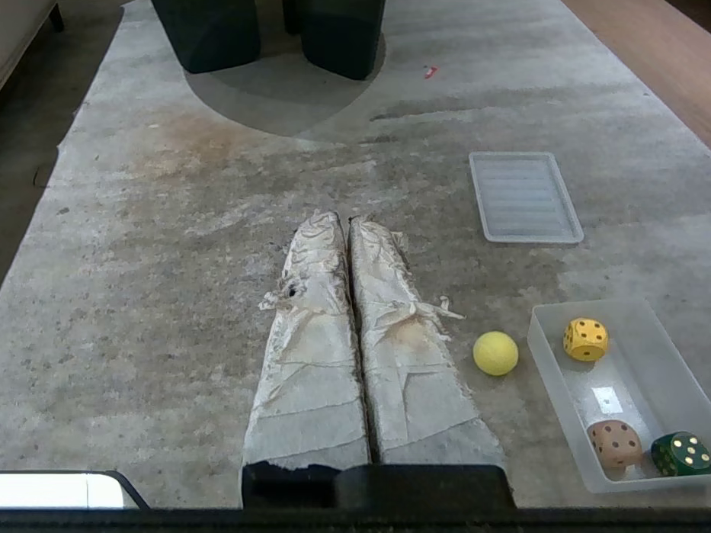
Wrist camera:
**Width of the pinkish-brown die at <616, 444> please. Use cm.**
6cm

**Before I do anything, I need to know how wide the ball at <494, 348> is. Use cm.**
6cm

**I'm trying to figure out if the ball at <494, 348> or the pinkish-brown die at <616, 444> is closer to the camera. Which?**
the pinkish-brown die

